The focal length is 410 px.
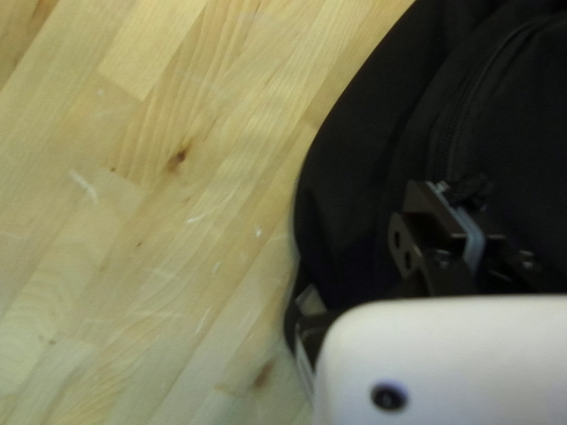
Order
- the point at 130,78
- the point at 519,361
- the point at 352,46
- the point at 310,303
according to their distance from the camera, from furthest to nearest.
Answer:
the point at 310,303 → the point at 352,46 → the point at 130,78 → the point at 519,361

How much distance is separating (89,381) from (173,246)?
9.7 cm

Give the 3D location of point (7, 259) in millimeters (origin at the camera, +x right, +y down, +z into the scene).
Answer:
(-144, 25, 210)

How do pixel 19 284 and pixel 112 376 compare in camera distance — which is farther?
pixel 112 376

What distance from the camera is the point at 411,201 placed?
0.164 meters

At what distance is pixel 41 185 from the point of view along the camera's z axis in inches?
8.18

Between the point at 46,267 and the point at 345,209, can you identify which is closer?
the point at 46,267

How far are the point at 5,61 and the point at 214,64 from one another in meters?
0.101

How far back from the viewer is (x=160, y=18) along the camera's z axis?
212 mm

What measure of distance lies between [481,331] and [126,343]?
0.224 m

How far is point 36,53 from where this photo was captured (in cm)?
19.2

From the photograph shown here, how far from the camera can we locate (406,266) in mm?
146

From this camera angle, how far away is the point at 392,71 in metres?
0.273

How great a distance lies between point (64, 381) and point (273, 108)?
0.206 metres

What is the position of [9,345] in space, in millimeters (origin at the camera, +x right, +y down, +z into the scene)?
(-150, 73, 222)

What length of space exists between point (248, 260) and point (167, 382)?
3.79 inches

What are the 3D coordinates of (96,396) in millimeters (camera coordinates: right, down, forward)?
(-115, 113, 252)

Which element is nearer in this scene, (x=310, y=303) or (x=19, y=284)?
(x=19, y=284)

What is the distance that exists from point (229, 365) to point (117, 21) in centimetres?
22.6

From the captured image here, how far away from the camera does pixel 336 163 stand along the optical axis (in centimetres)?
27.4

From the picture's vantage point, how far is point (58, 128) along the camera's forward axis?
0.670 feet

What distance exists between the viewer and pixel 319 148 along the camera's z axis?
27.3 cm

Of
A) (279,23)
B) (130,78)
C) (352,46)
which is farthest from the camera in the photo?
(352,46)
